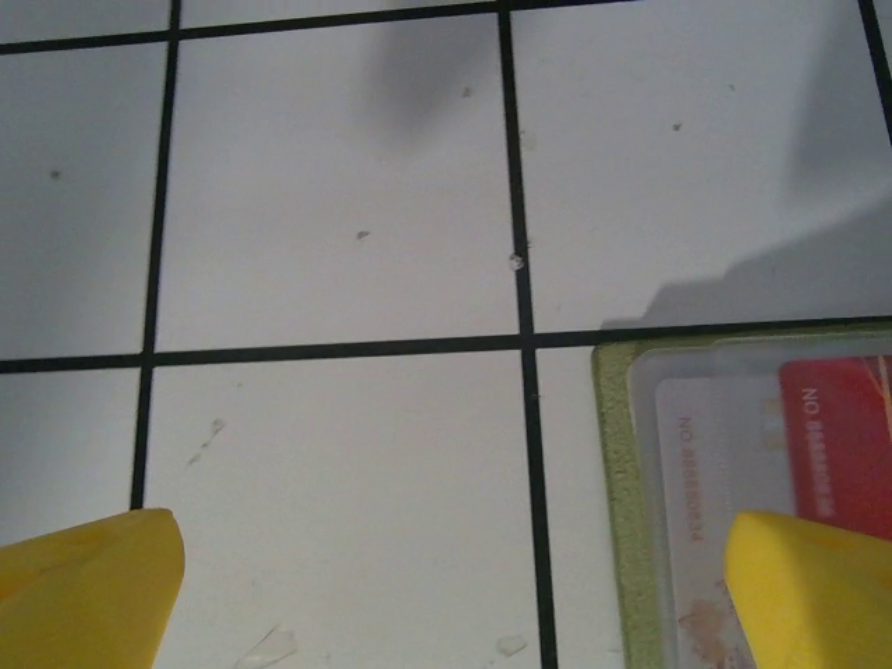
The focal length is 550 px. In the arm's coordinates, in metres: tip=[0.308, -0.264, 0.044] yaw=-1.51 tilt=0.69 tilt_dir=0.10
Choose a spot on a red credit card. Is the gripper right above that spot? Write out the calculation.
Red credit card: pixel (838, 400)
Going straight down, the gripper lands at: (456, 517)
Offset right in the picture ≈ 0.090 m
Offset up in the picture ≈ 0.027 m
Picture right, in the arm's axes = (cos(yaw), sin(yaw)) = (cos(-1.51), sin(-1.51)) = (0.061, -0.998)
Picture up, in the arm's axes = (-sin(yaw), cos(yaw)) = (0.998, 0.061)
Move = offset right · picture right + offset up · picture up = 0.090 · (0.061, -0.998) + 0.027 · (0.998, 0.061) = (0.032, -0.088) m
Target = tip + move = (0.308, -0.264) + (0.032, -0.088) = (0.340, -0.352) m
Distance to move = √(0.032² + (-0.088)²) = 0.094 m
Lined up (within 0.02 m)? 0.094 ≥ 0.02, so no
